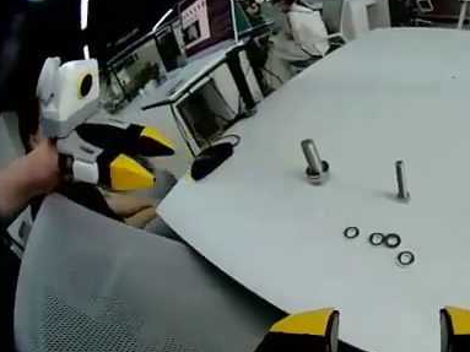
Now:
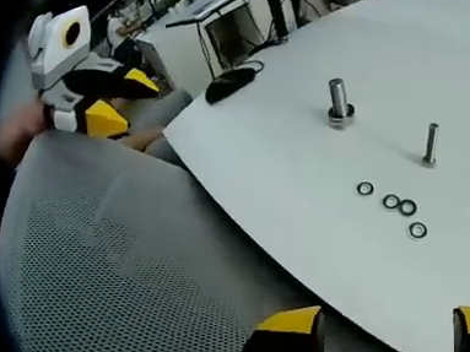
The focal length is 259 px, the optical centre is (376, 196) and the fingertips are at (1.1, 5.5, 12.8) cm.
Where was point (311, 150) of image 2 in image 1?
[295, 208]
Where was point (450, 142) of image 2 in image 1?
[421, 174]
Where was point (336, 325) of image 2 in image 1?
out of view
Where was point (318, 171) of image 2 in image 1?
[305, 225]
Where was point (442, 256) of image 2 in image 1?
[432, 276]
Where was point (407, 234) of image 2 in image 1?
[396, 263]
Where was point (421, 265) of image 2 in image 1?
[414, 288]
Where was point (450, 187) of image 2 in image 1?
[429, 214]
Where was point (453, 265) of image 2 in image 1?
[444, 282]
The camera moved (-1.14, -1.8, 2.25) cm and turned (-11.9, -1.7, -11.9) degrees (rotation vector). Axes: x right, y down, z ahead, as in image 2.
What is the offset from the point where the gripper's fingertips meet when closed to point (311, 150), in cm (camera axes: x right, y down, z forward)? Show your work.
Match in image 1: (295, 208)
Lens distortion: too large to triangulate
Estimated depth ~ 32.7 cm
Right of the camera ~ -8.6 cm
Down from the camera ~ -6.1 cm
Offset = (right, down, depth) - fingertips = (-8.6, -6.1, 32.7) - (1.1, 5.5, 12.8) = (-9.7, -11.6, 19.9) cm
Is that point where the fingertips would close? no
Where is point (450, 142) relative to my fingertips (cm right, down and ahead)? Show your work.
Match in image 1: (421, 174)
Lens distortion: too large to triangulate
Estimated depth ~ 31.9 cm
Right of the camera ~ 9.6 cm
Down from the camera ~ -7.0 cm
Offset = (right, down, depth) - fingertips = (9.6, -7.0, 31.9) - (1.1, 5.5, 12.8) = (8.5, -12.5, 19.1) cm
Is that point where the fingertips would close? no
